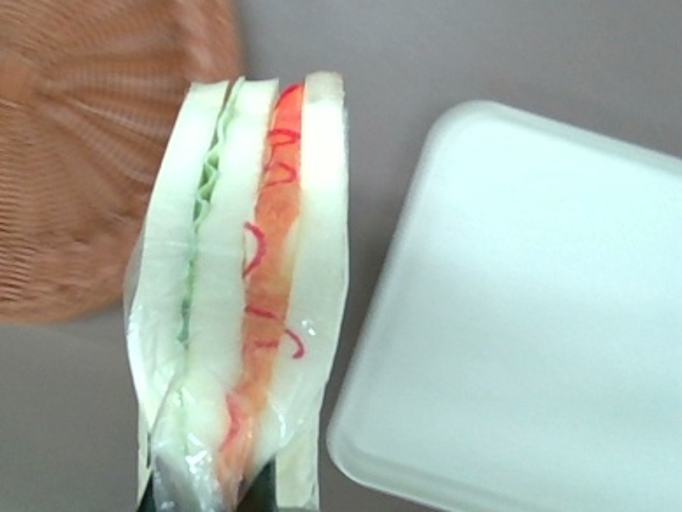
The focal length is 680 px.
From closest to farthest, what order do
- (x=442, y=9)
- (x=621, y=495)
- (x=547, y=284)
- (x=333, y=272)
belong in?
(x=333, y=272) < (x=442, y=9) < (x=547, y=284) < (x=621, y=495)

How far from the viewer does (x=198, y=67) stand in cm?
39.1

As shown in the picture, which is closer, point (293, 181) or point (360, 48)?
point (293, 181)

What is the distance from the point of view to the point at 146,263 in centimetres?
15.5

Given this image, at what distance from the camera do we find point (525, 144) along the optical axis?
43.1 cm

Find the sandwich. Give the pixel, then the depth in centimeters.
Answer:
(241, 300), 15.1 centimeters

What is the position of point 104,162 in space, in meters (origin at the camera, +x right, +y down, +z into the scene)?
(-0.150, -0.060, 0.419)

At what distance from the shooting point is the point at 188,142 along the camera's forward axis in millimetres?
179

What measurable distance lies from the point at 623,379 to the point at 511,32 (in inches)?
9.21

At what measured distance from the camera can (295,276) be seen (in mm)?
157

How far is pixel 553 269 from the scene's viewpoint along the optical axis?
447 millimetres

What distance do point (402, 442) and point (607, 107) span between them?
25.2cm

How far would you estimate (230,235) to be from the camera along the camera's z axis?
15.9 cm

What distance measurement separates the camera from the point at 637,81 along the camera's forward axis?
0.425 m

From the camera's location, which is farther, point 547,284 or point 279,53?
point 547,284

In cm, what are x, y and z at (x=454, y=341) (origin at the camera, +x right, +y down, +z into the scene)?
(7.4, 5.6, 45.8)

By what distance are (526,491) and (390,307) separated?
0.532 feet

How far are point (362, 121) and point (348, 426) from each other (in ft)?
0.675
